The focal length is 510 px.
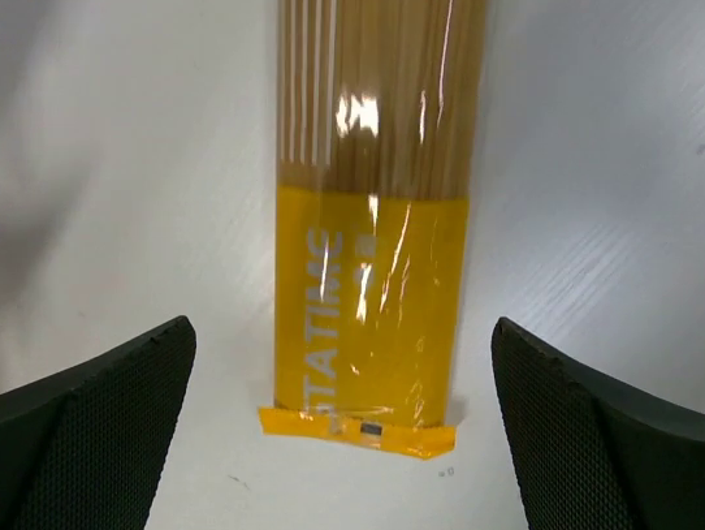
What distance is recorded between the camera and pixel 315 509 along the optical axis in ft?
0.938

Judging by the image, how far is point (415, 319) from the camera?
213mm

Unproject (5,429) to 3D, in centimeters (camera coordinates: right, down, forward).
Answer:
(-4.9, 2.3, 7.2)

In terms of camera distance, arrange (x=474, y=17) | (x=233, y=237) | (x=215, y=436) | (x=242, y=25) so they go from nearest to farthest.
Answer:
(x=474, y=17) → (x=242, y=25) → (x=233, y=237) → (x=215, y=436)

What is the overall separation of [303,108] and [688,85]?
0.487 ft

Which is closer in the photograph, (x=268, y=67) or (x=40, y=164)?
(x=268, y=67)

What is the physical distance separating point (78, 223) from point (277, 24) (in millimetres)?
140

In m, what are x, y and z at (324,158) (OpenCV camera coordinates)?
(-0.011, -0.042, 0.204)

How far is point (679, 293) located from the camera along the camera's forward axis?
0.703 ft

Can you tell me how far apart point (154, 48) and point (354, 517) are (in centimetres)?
25.8

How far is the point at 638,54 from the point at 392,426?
0.597 ft

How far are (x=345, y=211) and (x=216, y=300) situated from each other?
0.091 metres

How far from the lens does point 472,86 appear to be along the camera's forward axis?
19.7 centimetres

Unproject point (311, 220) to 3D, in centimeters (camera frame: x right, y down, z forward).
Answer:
(-1.7, -1.8, 21.0)

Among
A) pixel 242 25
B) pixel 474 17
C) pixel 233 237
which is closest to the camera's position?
pixel 474 17

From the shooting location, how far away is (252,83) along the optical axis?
221 mm

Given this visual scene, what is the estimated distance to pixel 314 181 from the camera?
207 mm

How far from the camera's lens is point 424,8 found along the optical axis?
18.6 centimetres

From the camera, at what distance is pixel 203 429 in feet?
0.927

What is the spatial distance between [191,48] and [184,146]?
0.138ft

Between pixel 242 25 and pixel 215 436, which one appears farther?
pixel 215 436

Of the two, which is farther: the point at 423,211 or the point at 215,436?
the point at 215,436

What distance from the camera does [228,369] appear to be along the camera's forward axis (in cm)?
26.7
